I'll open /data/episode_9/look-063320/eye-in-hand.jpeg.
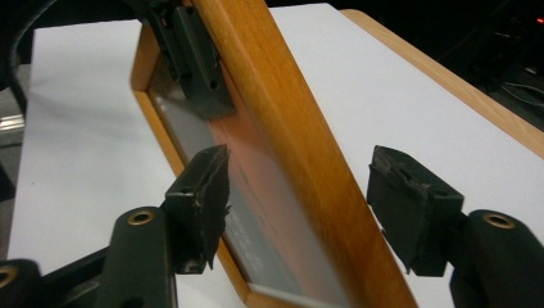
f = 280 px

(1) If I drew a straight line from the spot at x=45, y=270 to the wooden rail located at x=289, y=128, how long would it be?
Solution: 21.5 centimeters
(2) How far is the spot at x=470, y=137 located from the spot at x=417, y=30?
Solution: 133.5 centimeters
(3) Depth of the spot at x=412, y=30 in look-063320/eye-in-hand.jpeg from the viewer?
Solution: 141.6 centimeters
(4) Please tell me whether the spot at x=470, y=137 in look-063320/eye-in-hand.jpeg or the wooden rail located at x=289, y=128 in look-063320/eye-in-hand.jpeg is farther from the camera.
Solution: the spot at x=470, y=137 in look-063320/eye-in-hand.jpeg
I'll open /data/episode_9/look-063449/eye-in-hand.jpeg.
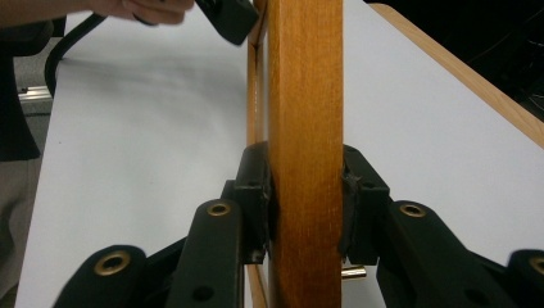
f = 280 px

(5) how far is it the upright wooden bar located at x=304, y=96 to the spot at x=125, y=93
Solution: 28.3 centimeters
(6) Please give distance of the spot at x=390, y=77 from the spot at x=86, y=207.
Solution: 37.6 centimeters
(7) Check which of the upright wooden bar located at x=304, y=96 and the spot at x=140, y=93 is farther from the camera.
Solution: the spot at x=140, y=93
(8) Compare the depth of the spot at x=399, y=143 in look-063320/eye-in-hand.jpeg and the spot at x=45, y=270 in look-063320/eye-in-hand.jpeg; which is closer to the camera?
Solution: the spot at x=45, y=270 in look-063320/eye-in-hand.jpeg
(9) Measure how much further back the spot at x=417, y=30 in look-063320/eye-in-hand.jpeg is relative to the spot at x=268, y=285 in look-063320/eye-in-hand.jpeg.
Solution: 124.5 centimeters
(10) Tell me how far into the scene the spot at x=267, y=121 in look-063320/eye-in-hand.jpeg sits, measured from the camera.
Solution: 7.7 centimeters
